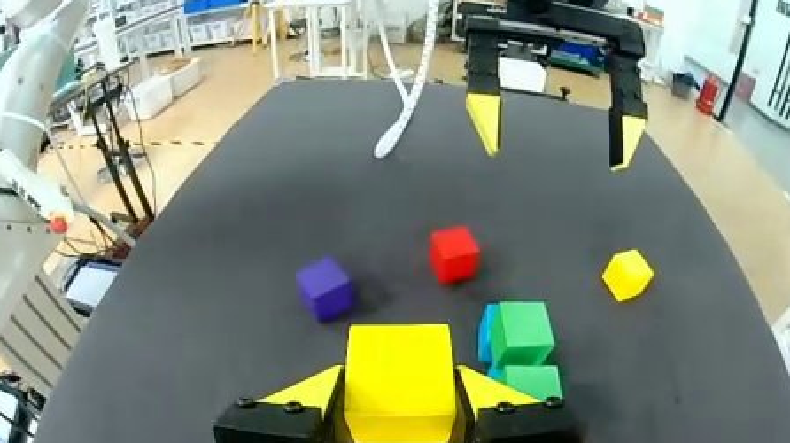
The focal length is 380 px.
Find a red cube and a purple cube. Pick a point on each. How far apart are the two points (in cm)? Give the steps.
Red cube: pixel (456, 256), depth ~ 28.2 cm
Purple cube: pixel (325, 284), depth ~ 25.3 cm
Difference in the image plane ~ 9.5 cm
Depth difference = 28.2 - 25.3 = 2.9 cm
Straight-line distance = sqrt(difference in the image plane**2 + depth difference**2) = sqrt(9.5**2 + 2.9**2) = 9.9 cm
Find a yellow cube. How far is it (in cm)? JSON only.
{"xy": [627, 273], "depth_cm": 27.8}
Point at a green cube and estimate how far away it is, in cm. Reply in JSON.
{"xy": [521, 337], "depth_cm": 19.6}
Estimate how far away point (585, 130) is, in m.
0.534
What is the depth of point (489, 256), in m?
0.324
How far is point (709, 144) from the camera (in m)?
2.477
